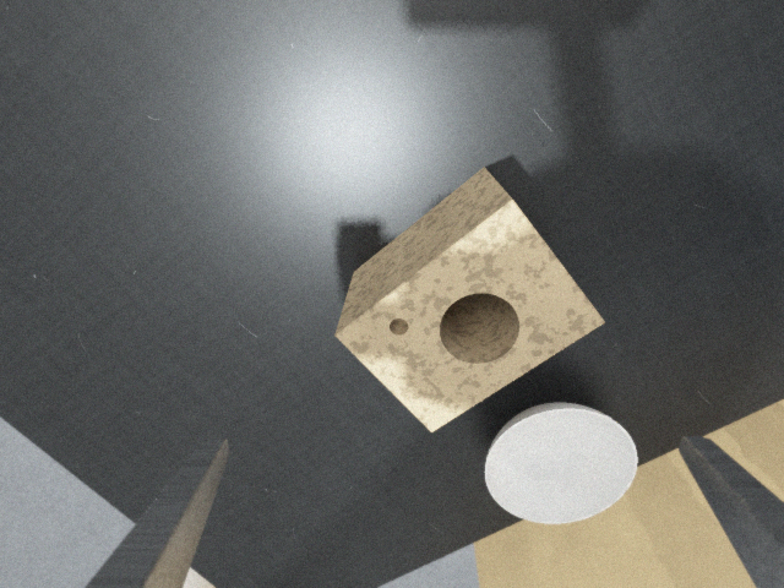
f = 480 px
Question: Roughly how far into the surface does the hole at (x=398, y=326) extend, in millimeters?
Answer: 6

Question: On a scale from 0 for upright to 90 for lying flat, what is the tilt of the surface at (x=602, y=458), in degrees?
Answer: 38

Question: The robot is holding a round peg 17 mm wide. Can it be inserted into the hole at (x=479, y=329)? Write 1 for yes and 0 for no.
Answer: 1

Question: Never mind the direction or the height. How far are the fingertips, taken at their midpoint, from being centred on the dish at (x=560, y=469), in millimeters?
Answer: 123

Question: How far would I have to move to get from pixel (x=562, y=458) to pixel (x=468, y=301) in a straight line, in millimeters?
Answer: 115

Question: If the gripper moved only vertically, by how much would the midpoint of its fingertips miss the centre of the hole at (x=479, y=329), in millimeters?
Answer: 14

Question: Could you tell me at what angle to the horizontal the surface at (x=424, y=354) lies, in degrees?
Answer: 0

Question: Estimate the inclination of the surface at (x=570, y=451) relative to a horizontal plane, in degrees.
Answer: 0

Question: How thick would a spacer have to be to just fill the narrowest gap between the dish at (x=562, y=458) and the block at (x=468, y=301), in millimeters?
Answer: 49

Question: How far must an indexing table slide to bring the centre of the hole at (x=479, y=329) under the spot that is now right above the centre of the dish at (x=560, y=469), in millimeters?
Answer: 115

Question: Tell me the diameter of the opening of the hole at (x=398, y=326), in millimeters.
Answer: 7

